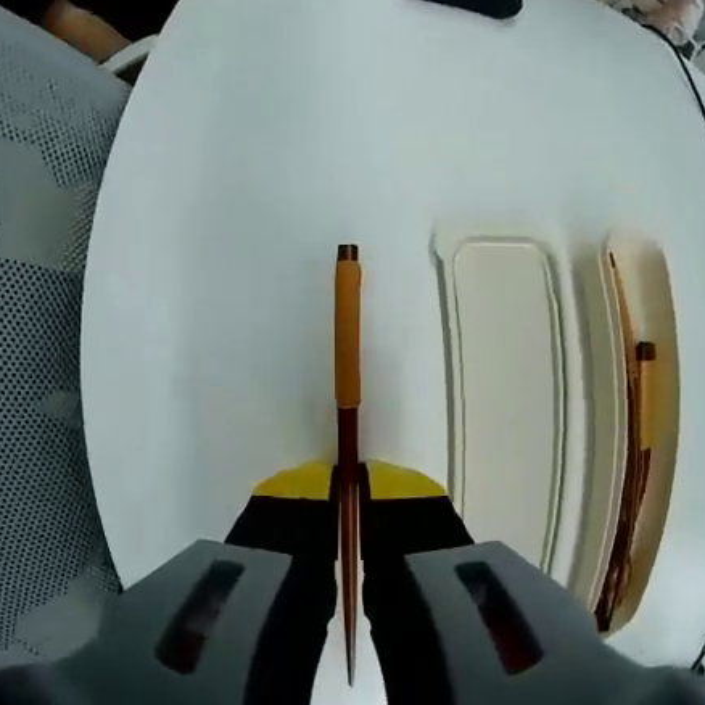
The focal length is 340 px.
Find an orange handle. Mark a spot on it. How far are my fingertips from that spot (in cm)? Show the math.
Where the fingertips would meet: at (370, 449), depth ~ 12.8 cm
Orange handle: at (348, 269), depth ~ 12.8 cm
Forward = object depth - fingertip depth = 12.8 - 12.8 = 0.0 cm
Right of the fingertips ~ -0.9 cm
Down from the fingertips ~ -7.1 cm
Straight-line distance = sqrt(forward**2 + right**2 + down**2) = sqrt(0.0**2 + (-0.9)**2 + (-7.1)**2) = 7.2 cm
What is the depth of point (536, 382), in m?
0.13
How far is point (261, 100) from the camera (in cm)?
14.7
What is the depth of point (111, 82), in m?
0.14
